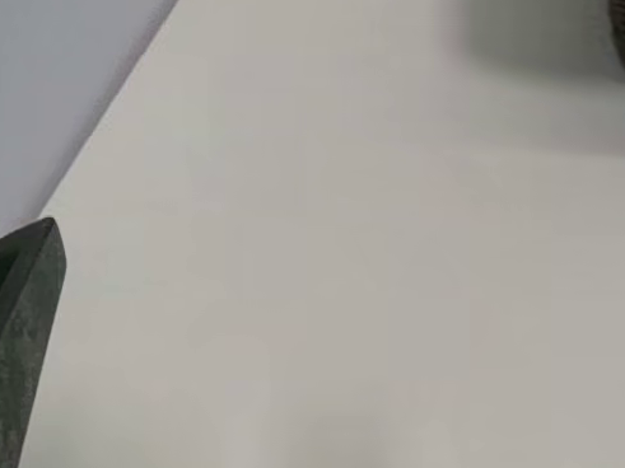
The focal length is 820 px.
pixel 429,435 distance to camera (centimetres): 28.0
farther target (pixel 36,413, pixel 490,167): pixel 490,167
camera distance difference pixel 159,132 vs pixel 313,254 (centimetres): 7.2
